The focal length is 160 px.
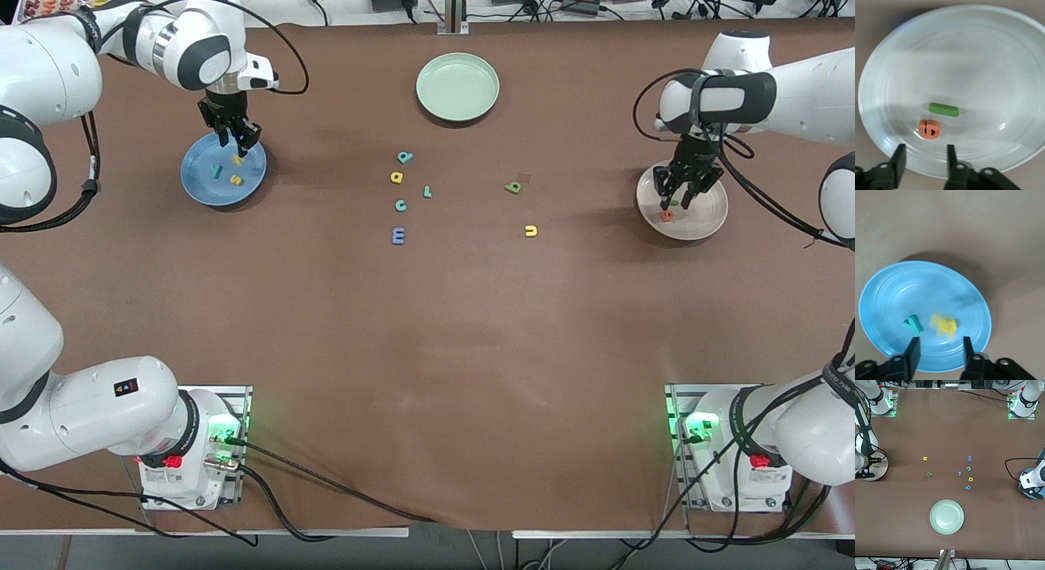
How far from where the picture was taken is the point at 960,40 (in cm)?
13.8

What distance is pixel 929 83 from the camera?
0.521 ft

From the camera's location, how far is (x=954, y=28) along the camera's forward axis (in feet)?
0.427

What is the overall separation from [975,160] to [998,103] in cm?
8.6

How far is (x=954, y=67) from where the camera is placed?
15.1 centimetres

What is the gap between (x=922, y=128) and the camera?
18.0 centimetres

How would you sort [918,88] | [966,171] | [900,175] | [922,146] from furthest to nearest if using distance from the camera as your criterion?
[922,146] → [918,88] → [900,175] → [966,171]

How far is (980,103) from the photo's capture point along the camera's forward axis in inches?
6.83

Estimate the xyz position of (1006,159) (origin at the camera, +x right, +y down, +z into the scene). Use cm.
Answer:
(6.9, 7.9, 19.9)

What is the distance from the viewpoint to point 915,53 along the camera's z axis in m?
0.140

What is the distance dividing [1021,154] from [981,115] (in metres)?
0.068

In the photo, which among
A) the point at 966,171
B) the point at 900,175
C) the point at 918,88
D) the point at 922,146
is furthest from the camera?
the point at 922,146

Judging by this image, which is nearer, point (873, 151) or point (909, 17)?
point (909, 17)

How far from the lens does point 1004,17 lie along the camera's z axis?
11.4 cm

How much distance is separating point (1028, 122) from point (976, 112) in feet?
0.193

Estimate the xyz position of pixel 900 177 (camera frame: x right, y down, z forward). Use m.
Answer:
(-0.042, 0.070, 0.131)

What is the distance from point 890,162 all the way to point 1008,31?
0.138 m

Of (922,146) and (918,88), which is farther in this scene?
(922,146)

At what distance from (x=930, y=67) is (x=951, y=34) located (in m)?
0.035

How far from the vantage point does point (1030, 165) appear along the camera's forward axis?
0.235 meters

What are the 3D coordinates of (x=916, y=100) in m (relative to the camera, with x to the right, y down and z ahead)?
(-0.036, 0.006, 0.168)

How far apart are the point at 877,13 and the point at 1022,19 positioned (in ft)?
0.367

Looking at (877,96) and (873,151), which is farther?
(873,151)
